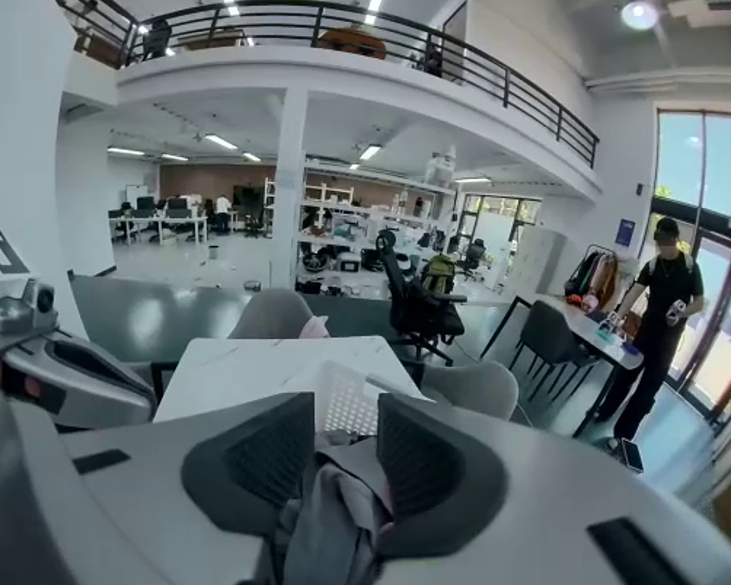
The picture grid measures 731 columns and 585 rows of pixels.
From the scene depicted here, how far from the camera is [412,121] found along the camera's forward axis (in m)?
2.498

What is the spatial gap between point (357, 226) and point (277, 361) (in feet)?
7.203

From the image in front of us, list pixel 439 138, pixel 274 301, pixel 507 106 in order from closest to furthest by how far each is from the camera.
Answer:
pixel 274 301 → pixel 507 106 → pixel 439 138

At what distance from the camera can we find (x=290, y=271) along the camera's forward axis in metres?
2.598

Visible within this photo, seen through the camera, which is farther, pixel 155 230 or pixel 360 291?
pixel 155 230

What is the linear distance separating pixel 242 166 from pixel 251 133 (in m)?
1.671

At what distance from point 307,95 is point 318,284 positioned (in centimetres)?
242.4

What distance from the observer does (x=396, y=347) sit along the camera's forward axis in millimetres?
2103

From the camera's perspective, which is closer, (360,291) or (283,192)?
(283,192)

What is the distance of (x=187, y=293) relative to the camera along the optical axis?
8.348 ft

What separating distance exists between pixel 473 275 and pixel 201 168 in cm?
833.0

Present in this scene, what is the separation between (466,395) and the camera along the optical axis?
0.800 metres

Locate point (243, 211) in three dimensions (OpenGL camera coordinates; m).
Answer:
(-3.451, 2.316, -5.515)

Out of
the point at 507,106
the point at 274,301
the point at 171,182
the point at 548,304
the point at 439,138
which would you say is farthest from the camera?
the point at 171,182

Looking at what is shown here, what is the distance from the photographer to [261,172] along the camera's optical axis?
5.176 meters

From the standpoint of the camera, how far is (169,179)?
4547 millimetres

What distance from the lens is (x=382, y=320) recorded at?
265.2cm

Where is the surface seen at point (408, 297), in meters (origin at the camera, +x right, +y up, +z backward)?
(0.348, -0.042, -1.772)

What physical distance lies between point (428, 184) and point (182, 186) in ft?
21.733

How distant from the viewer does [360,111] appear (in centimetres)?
268.7

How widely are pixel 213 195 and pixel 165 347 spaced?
537.2 centimetres

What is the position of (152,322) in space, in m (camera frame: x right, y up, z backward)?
(-2.401, -0.360, -1.847)

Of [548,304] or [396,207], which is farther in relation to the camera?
[396,207]
